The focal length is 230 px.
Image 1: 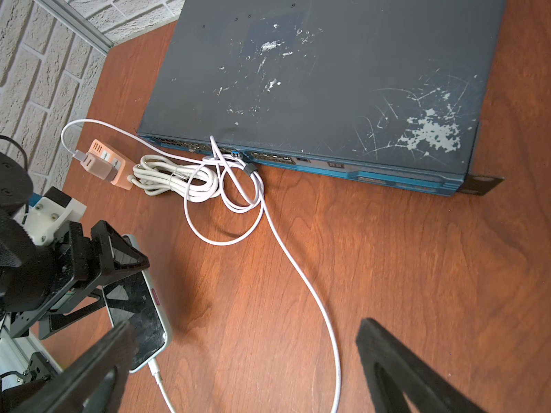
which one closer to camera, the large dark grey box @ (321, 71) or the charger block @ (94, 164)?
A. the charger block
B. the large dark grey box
B. the large dark grey box
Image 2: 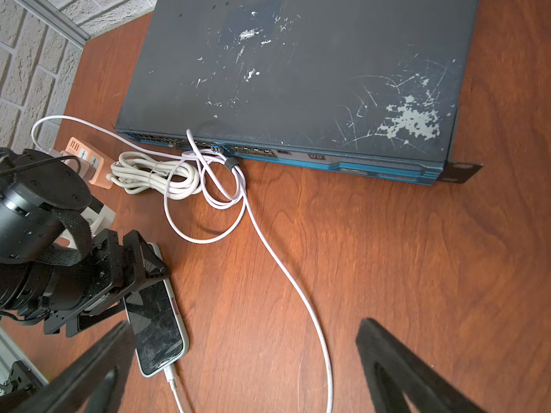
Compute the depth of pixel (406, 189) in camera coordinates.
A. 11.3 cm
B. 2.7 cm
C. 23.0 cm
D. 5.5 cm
C. 23.0 cm
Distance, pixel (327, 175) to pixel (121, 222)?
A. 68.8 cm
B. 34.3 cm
B. 34.3 cm
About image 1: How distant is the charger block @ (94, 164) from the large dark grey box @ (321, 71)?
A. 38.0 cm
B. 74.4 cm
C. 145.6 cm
A. 38.0 cm
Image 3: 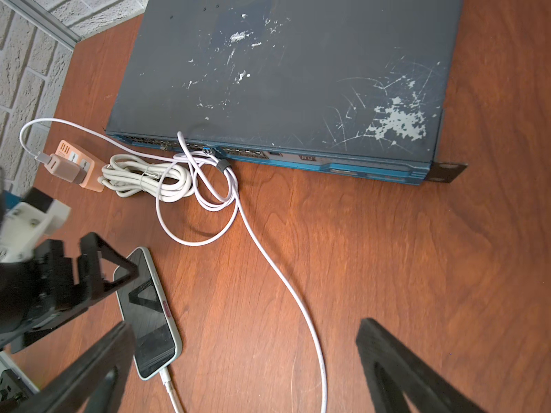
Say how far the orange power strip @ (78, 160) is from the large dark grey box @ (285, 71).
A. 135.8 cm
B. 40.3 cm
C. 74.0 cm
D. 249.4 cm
B. 40.3 cm
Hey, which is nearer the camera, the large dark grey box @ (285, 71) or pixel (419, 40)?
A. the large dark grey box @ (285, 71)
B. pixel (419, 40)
B. pixel (419, 40)
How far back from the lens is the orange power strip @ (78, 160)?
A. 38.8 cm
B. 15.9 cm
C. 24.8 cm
A. 38.8 cm
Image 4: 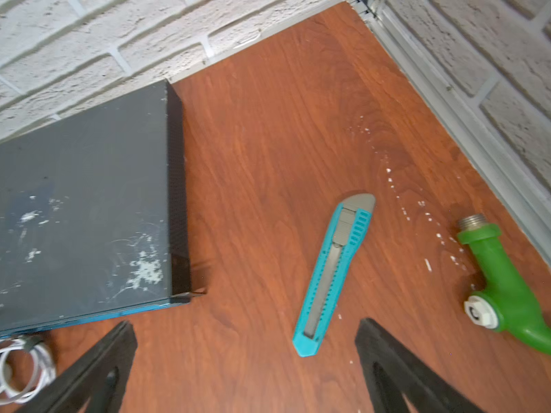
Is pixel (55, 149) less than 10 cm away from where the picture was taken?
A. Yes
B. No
B. No
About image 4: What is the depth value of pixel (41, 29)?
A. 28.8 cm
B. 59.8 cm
A. 28.8 cm
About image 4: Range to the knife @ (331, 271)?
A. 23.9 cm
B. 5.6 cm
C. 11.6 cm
A. 23.9 cm
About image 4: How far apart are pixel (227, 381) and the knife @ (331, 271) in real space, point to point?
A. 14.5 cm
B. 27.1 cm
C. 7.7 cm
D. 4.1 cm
A. 14.5 cm
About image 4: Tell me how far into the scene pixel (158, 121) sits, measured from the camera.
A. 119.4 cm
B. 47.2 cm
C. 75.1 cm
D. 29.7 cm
D. 29.7 cm
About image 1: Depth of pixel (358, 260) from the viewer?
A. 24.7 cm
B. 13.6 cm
A. 24.7 cm
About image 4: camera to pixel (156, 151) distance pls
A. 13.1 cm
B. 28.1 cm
B. 28.1 cm
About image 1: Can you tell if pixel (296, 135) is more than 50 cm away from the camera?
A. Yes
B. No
B. No
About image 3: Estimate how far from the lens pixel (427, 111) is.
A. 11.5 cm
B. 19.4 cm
B. 19.4 cm
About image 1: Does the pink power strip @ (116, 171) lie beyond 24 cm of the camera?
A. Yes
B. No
A. Yes
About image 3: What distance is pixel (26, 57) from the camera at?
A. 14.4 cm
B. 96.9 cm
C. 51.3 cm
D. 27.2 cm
C. 51.3 cm
